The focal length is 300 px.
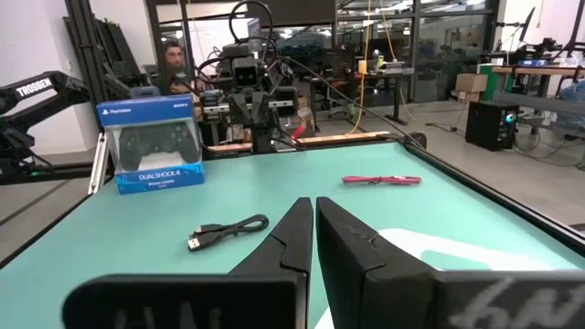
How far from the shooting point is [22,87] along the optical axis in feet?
2.545

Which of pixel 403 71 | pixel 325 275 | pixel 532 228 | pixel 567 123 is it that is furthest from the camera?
pixel 403 71

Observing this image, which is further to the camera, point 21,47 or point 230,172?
point 21,47

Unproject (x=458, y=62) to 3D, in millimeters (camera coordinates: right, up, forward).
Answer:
(2617, 1583, 4628)

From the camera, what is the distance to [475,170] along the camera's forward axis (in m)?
2.669

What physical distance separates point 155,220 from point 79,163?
1.560 feet

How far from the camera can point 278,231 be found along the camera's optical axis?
0.255 feet

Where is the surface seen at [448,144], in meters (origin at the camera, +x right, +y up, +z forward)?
(1.828, 0.221, 3.451)

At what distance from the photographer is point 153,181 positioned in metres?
0.630

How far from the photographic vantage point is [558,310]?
0.037 m

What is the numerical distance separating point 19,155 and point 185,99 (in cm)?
49.3

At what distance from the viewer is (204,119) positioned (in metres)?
0.616

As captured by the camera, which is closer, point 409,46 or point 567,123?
point 567,123

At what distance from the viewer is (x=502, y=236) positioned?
0.395 metres

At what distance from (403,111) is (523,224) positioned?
15.317 ft

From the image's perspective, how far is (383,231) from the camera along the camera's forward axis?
0.427 metres

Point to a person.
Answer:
(171, 60)

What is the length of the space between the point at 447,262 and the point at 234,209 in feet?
1.099
